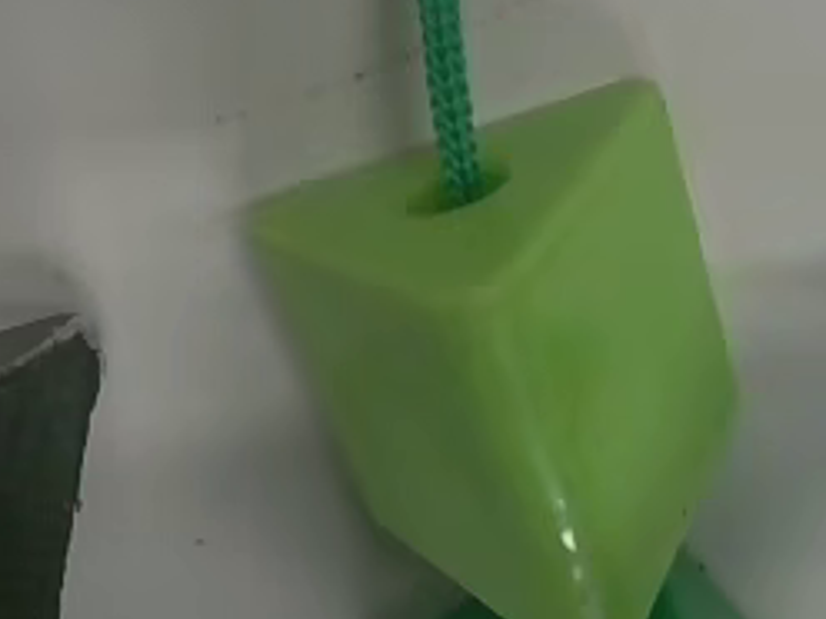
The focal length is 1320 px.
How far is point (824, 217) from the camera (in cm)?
10.5
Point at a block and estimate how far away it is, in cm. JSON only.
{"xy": [514, 351], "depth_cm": 7.6}
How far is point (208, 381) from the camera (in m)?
0.108
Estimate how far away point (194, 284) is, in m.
0.106
